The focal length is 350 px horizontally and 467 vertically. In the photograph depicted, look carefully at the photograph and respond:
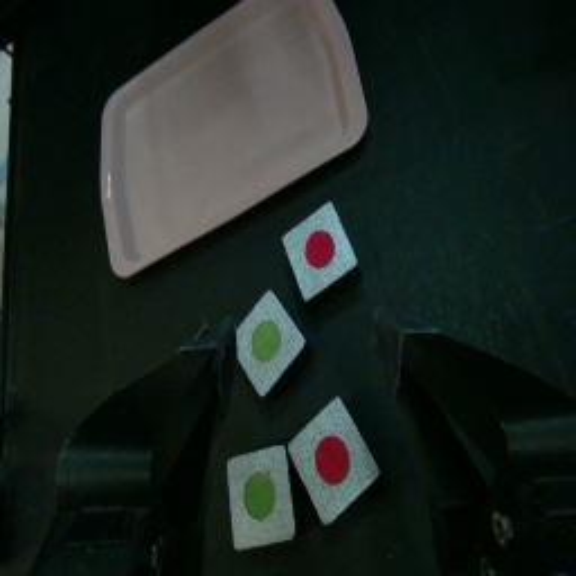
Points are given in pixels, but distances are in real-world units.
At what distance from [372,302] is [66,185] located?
27.6cm

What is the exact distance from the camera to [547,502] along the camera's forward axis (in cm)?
6.8

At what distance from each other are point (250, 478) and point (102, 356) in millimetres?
132

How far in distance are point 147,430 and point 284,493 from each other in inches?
4.77

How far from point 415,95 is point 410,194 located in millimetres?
55

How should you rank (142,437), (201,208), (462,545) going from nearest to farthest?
(142,437) → (462,545) → (201,208)

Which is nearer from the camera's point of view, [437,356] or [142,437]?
[142,437]

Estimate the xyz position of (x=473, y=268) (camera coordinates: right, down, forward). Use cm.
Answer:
(9.8, -0.7, 18.8)

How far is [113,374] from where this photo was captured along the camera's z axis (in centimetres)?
24.0

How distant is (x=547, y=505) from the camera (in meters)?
0.068

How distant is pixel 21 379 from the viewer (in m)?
0.265

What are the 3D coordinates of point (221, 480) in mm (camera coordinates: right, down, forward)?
(-39, 82, 199)

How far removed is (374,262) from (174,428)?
150mm

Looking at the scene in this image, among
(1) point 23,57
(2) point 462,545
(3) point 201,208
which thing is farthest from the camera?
(1) point 23,57

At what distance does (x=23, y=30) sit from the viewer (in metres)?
0.401

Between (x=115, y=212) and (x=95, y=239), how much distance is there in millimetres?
25

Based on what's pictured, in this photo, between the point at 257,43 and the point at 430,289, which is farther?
the point at 257,43

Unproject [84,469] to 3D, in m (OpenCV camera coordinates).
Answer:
(-0.041, 0.027, 0.070)

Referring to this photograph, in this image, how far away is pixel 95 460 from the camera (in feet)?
0.230

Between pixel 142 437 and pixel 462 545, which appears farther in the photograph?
pixel 462 545

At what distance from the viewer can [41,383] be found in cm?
25.7

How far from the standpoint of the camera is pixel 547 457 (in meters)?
0.071

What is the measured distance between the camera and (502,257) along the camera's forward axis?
0.608 ft
